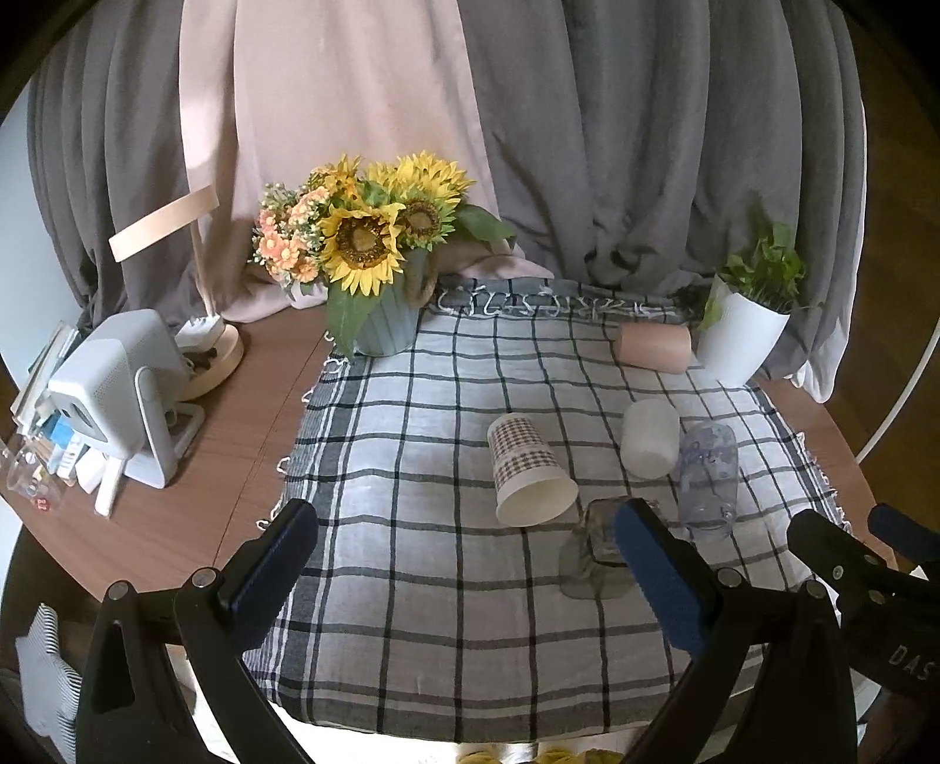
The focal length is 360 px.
* **required jaw opening for the checked paper cup:** 2.4 inches
* **which farther the checked paper cup or the blue-grey pot:** The blue-grey pot
* **the whole round wooden table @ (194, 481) to the blue-grey pot @ (389, 321) straight line:** 13.0 inches
* **length (the checked paper cup):** 4.0 inches
